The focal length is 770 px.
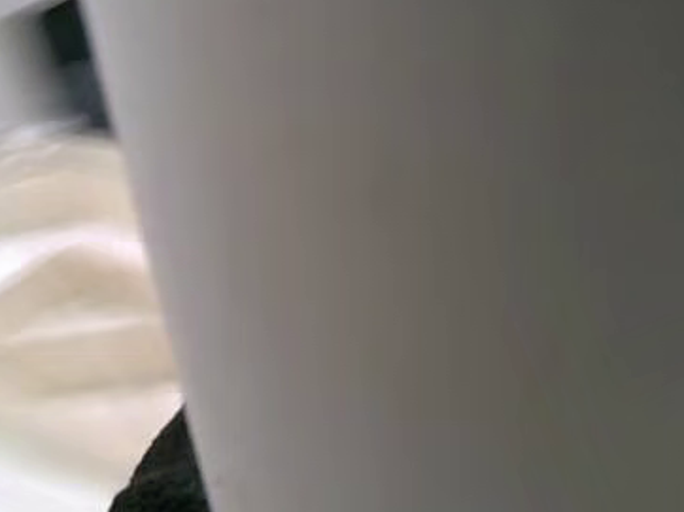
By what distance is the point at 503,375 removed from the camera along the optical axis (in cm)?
4.7

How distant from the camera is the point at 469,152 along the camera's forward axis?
1.66 inches

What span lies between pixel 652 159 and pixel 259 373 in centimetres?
3.0

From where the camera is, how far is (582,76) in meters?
0.040

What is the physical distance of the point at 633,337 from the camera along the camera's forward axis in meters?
0.046

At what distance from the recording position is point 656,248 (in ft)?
0.141

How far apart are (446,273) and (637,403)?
0.051 ft

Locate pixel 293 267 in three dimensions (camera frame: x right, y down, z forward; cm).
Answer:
(-0.3, 0.1, 4.9)

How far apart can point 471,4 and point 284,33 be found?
0.011 m

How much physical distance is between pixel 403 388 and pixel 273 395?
0.010 metres

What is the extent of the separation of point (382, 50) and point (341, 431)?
26 millimetres

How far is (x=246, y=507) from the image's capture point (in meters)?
0.061

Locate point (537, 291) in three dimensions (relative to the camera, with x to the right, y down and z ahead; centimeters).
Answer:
(1.2, 0.2, 4.5)

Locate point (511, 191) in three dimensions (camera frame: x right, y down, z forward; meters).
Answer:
(0.010, -0.004, 0.043)

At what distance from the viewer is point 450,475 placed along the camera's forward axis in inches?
2.02

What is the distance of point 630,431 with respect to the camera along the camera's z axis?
49mm

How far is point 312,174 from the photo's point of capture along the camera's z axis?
0.150 ft
